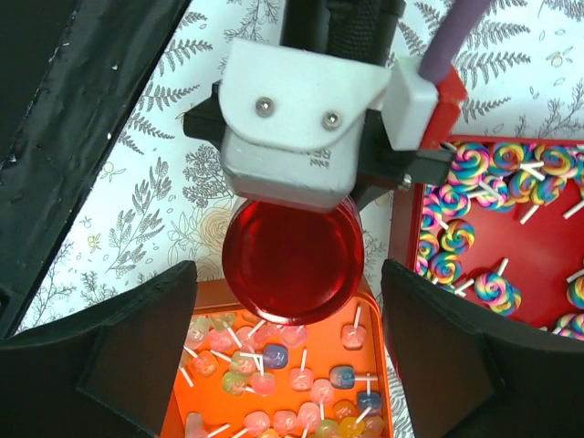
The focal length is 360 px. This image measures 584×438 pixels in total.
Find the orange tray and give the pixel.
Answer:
(203, 297)

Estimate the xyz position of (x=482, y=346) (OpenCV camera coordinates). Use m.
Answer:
(0.037, 0.024, 0.070)

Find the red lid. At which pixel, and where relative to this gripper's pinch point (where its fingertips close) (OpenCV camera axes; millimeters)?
(290, 265), offset (1, -1, 5)

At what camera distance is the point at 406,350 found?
11.5cm

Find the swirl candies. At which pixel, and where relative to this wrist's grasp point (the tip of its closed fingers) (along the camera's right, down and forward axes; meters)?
[493,164], offset (0.146, -0.061, 0.107)

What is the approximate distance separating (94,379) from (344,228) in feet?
0.338

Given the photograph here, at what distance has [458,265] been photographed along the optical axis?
0.278 metres

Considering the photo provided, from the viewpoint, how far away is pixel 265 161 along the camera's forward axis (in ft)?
0.344

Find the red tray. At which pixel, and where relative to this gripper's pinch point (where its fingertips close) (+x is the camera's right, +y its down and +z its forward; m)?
[406, 228], offset (0.078, -0.015, 0.093)

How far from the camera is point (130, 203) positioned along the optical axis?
0.288 m

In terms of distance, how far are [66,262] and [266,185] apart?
10.62 inches

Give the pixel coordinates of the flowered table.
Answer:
[137, 182]

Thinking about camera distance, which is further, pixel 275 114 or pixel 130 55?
pixel 130 55

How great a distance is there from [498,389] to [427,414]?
0.040 m

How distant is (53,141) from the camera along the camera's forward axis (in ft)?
0.918

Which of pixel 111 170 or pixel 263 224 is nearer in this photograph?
pixel 263 224

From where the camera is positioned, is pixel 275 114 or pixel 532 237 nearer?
pixel 275 114

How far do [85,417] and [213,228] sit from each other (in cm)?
22.4

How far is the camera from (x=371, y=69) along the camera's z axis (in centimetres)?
10.8

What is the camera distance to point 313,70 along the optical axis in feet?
0.351

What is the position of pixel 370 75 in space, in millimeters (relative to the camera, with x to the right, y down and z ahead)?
(23, -45, 108)

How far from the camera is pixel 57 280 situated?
305mm
